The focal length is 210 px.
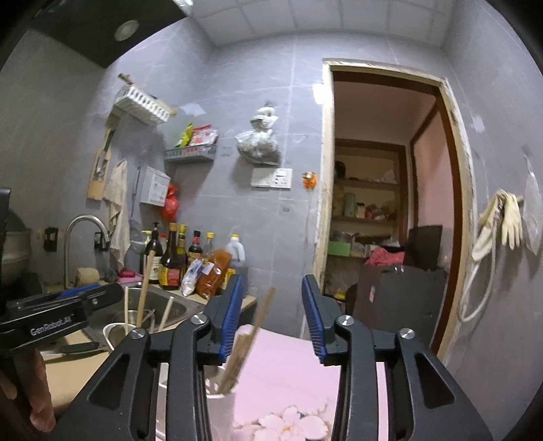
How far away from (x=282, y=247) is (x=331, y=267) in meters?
1.347

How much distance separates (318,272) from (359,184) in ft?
5.061

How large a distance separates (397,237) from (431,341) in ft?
3.794

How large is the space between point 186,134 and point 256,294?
0.830 m

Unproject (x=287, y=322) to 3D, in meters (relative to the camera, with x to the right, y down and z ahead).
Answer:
(0.078, 0.402, 0.809)

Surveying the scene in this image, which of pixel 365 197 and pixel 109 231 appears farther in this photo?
pixel 365 197

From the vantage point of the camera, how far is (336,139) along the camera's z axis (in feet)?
6.544

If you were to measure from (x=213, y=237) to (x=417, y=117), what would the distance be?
1999 mm

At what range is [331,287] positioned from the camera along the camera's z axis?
6.520 ft

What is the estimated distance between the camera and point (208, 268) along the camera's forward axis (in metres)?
0.771

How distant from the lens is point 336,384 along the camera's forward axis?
0.956 ft

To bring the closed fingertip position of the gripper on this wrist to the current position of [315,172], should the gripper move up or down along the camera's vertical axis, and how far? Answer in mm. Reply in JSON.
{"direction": "up", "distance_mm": 259}

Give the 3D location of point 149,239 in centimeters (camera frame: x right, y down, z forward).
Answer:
(-55.7, 6.2, 85.4)

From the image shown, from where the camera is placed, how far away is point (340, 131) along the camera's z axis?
78.65 inches

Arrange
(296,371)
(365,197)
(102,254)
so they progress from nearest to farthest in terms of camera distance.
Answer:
(296,371)
(102,254)
(365,197)

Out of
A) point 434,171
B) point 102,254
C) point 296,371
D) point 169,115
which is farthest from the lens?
point 434,171

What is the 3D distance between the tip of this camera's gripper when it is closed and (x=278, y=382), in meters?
0.304

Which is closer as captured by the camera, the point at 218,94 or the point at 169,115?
the point at 169,115

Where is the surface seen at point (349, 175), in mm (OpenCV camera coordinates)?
(852, -539, 2057)

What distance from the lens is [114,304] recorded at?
57.4 cm

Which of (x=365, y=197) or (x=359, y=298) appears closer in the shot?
(x=359, y=298)

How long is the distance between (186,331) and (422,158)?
2.070 meters

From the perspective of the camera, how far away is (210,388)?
0.181 meters

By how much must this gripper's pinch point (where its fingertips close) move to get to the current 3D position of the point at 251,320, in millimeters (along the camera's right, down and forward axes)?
(-78, 373, 712)

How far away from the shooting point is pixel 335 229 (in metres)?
2.044

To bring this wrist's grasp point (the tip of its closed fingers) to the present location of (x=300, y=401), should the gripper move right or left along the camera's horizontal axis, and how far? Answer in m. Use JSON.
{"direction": "right", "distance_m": 0.049}

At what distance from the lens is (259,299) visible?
845 millimetres
